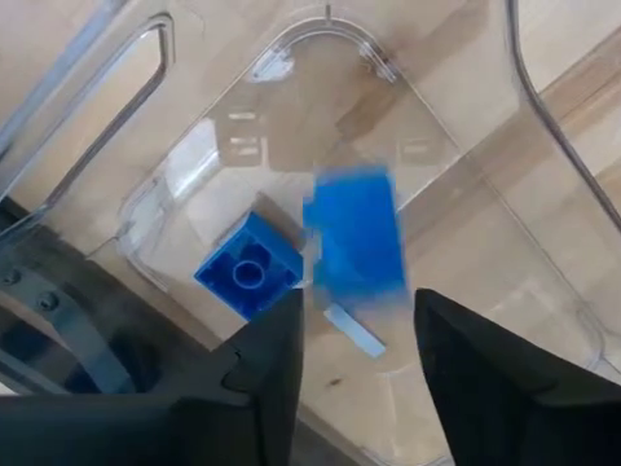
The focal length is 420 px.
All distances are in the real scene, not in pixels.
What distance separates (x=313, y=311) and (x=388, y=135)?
9.1cm

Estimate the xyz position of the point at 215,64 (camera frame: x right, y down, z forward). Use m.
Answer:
(-0.037, -0.066, 0.164)

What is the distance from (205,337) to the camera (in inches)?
8.43

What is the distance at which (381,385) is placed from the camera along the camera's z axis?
0.729 ft

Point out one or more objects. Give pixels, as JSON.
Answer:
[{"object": "blue studded brick", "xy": [250, 267]}, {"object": "clear bin", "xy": [507, 194]}]

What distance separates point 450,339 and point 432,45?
0.121 m

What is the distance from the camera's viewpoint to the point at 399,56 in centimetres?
15.9

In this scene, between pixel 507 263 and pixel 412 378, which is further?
pixel 412 378

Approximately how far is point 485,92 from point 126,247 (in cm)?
17.0

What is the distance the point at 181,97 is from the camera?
169mm

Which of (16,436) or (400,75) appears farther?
(400,75)

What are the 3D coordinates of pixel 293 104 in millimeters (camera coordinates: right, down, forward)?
(-7, -51, 168)

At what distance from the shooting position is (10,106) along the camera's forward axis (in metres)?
0.173

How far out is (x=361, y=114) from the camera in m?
0.168

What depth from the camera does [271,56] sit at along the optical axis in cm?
16.1

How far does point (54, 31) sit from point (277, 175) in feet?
0.331

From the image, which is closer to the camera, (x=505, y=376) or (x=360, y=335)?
(x=505, y=376)

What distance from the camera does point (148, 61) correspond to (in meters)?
0.164
